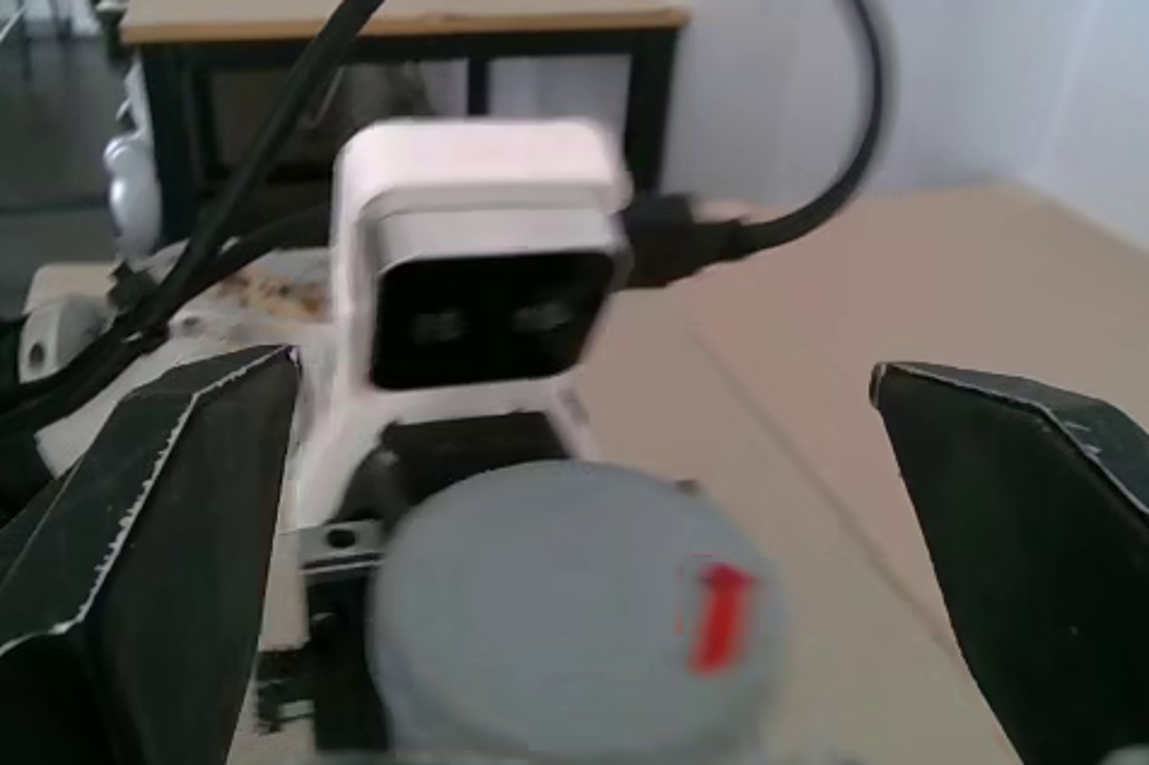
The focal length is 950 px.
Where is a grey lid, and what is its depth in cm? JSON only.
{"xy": [541, 594], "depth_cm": 11.4}
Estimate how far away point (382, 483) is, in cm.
18.0
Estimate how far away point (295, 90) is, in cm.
16.7
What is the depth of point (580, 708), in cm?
10.3
